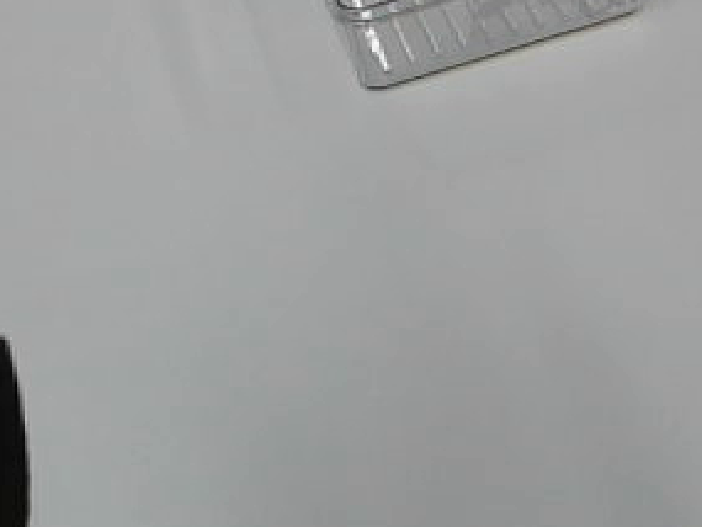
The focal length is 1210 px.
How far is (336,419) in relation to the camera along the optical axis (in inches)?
15.61

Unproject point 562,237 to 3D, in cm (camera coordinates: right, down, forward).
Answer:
(7.4, -0.9, 42.5)

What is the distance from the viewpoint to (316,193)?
447 mm

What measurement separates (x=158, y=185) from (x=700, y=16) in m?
0.224

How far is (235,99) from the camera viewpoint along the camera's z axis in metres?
0.476

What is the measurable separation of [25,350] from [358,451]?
119 mm

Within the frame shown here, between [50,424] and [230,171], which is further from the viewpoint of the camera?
[230,171]

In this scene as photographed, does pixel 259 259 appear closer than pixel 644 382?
No

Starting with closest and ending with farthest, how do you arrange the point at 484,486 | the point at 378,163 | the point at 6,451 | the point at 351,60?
the point at 6,451 → the point at 484,486 → the point at 378,163 → the point at 351,60

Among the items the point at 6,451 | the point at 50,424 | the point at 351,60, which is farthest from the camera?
the point at 351,60

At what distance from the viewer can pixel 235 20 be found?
50.0cm

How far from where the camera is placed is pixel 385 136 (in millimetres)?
458

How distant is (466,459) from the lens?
15.13 inches

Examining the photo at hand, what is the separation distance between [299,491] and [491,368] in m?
0.072

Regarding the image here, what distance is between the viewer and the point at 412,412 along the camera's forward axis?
1.294ft

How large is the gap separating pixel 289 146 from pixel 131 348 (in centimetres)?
9.6

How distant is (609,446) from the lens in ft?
1.250

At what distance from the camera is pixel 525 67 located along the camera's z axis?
47.1cm

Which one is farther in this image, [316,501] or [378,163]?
[378,163]

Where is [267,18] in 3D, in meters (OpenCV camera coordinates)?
(-0.035, -0.101, 0.499)

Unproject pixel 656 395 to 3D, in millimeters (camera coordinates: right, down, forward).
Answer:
(97, 41, 389)

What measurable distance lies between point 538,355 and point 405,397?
0.149ft

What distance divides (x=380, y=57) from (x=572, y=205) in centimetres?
9.5
